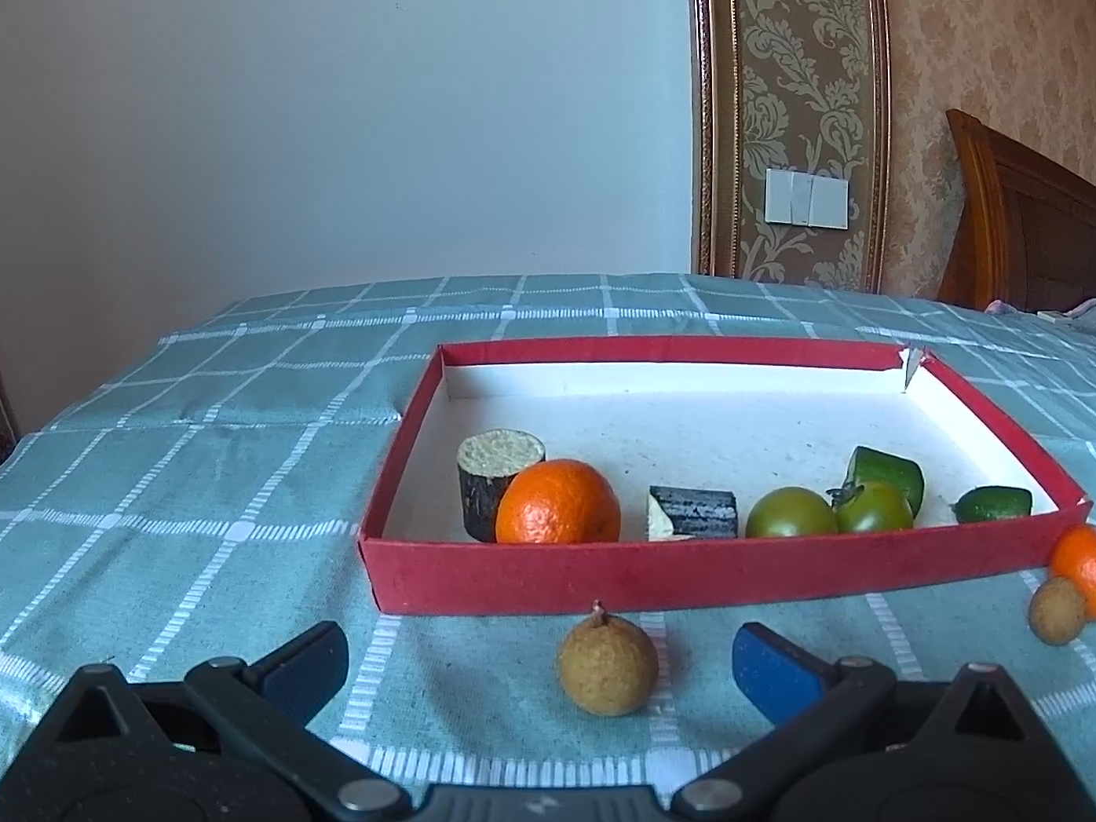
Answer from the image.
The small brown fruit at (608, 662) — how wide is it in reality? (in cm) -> 3 centimetres
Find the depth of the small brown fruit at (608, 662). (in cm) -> 15 centimetres
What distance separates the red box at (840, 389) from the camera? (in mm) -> 334 millimetres
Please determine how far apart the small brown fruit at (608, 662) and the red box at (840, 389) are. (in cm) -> 28 centimetres
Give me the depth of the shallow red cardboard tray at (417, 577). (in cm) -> 18 centimetres
